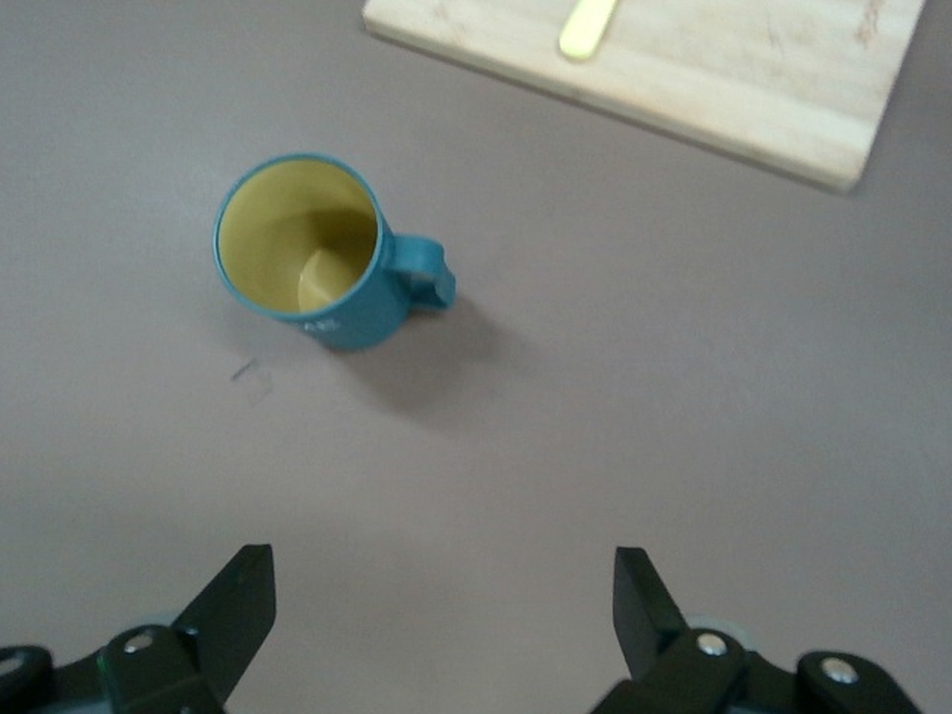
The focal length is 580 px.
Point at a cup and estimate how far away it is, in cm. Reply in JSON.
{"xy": [308, 253], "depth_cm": 36.1}
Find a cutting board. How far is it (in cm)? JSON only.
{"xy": [775, 82], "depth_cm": 34.9}
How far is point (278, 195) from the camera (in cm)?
30.1
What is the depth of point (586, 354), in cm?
34.5
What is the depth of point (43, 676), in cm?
10.2
